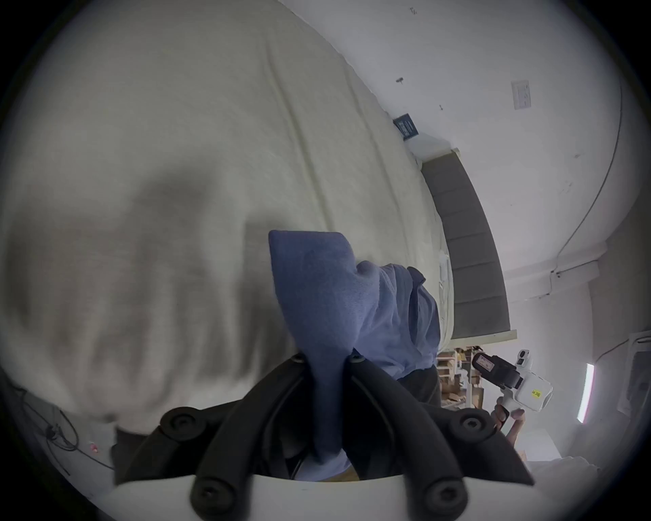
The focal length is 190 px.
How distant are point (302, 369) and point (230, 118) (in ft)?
0.590

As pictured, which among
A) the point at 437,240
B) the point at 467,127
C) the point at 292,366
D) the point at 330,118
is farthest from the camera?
the point at 467,127

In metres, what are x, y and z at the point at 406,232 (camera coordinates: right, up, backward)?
(0.169, 0.060, -0.380)

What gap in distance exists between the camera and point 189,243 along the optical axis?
0.089 m

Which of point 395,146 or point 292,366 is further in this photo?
point 395,146

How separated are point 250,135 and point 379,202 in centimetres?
22.7

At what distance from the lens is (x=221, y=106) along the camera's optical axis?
108 millimetres

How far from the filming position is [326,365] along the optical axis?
0.275 ft

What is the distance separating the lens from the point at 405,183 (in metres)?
0.496

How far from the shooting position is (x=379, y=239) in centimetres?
26.9

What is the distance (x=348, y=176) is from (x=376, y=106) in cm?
66.4

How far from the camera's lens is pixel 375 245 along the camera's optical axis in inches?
10.00

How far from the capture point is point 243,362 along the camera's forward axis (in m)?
0.101

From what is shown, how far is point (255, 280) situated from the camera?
11.9cm

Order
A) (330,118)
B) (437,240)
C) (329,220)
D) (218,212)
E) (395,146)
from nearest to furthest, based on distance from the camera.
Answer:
(218,212) < (329,220) < (330,118) < (395,146) < (437,240)

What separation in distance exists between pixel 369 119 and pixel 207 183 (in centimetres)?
49.3

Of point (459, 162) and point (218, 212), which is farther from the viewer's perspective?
point (459, 162)

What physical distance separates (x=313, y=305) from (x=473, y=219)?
1074 mm

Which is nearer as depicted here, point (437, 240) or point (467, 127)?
point (437, 240)

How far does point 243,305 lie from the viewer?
109 millimetres

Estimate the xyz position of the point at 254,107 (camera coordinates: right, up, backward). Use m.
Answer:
(-0.067, 0.143, -0.134)

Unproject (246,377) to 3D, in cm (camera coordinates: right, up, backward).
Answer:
(-4.9, -7.2, -10.0)

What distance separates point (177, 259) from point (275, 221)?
7.4 cm
